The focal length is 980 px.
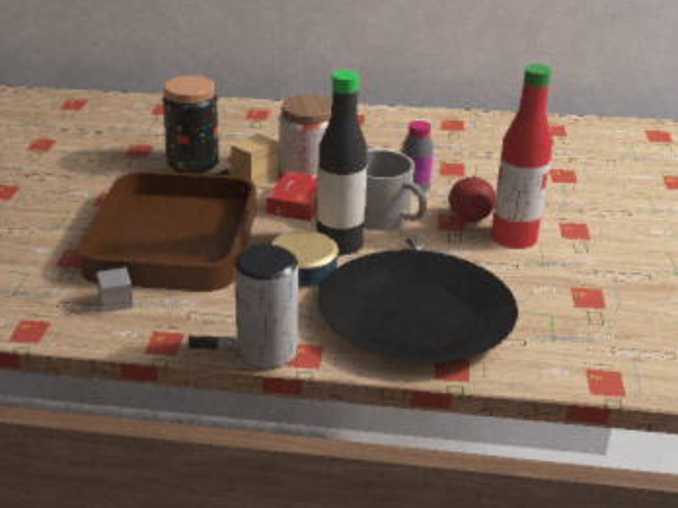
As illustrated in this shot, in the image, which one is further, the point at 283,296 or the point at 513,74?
the point at 513,74

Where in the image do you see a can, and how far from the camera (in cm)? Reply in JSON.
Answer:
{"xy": [310, 255], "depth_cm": 118.8}

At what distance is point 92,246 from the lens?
1.236 meters

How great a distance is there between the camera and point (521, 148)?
121.2cm

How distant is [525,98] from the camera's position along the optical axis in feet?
3.926

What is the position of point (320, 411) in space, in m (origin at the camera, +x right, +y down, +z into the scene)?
(-0.040, 0.341, 2.124)

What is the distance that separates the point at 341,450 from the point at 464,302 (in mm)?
417

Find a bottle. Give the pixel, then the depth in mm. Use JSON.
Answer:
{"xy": [419, 152], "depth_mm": 1369}

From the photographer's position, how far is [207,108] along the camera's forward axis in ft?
4.565

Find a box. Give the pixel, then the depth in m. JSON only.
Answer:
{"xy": [295, 197], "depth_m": 1.329}

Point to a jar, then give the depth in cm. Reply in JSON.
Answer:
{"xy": [191, 123], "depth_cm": 139.1}

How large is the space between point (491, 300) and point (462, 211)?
0.191 metres

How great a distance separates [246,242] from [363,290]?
18.4cm

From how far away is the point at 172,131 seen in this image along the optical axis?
4.608 feet

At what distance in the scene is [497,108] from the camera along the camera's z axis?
172.5 cm

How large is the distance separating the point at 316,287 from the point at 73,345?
29.9 cm

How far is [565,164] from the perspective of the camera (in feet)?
4.897

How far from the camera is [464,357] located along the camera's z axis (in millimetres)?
1048

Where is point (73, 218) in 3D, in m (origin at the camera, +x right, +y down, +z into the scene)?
(-0.362, -0.048, 1.319)
